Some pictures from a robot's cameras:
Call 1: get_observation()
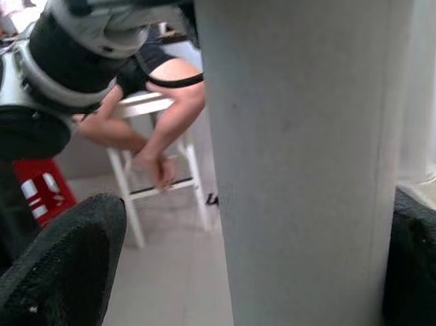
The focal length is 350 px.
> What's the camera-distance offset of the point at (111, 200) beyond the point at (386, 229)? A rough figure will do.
Something like 22 mm.
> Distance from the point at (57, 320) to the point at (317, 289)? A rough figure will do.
Estimated: 50 mm.
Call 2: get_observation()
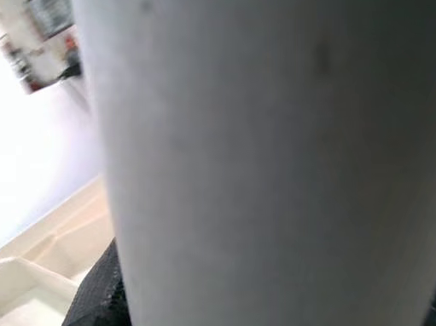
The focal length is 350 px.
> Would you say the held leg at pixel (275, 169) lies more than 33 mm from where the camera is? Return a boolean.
true
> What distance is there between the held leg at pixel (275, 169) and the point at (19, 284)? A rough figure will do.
About 353 mm apart.
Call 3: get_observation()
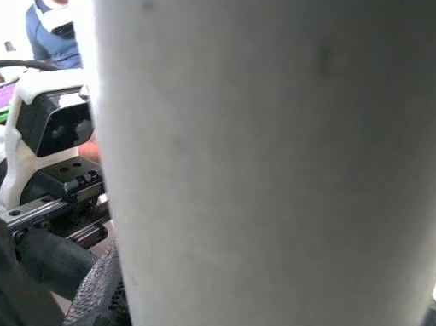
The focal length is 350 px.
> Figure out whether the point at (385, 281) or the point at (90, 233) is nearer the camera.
The point at (385, 281) is closer.
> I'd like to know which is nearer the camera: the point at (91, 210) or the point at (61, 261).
The point at (61, 261) is in front.
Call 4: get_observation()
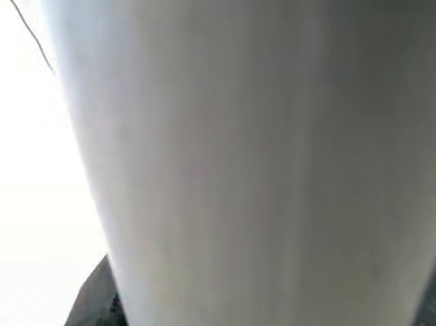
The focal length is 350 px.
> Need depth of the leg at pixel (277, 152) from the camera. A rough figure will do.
44 mm or so.
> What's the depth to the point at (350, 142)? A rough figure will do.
It's about 44 mm away.
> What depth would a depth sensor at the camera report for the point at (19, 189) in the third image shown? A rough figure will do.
It's roughly 202 mm from the lens.
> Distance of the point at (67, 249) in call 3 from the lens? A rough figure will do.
I'd say 179 mm.
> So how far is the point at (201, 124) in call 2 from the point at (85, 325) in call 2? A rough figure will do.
Close to 42 mm.
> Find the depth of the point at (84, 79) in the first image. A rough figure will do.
It's 237 mm away.
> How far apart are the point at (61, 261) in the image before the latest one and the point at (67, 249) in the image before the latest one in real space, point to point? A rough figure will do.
Estimated: 7 mm.
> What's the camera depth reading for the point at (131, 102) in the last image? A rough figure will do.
About 45 mm from the camera.
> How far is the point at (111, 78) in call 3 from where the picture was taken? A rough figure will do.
Looks like 49 mm.
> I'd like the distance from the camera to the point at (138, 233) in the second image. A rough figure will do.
The point at (138, 233) in the second image sits about 58 mm away.
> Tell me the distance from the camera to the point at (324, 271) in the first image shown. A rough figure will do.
Its depth is about 68 mm.
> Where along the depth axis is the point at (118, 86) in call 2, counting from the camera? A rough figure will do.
Around 49 mm.
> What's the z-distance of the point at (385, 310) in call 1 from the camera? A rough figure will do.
75 mm from the camera.
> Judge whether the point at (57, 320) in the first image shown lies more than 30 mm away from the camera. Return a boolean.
true
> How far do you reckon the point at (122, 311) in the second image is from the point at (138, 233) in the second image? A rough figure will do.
Straight line: 17 mm.
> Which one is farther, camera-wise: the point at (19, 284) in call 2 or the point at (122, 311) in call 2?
It would be the point at (19, 284) in call 2.
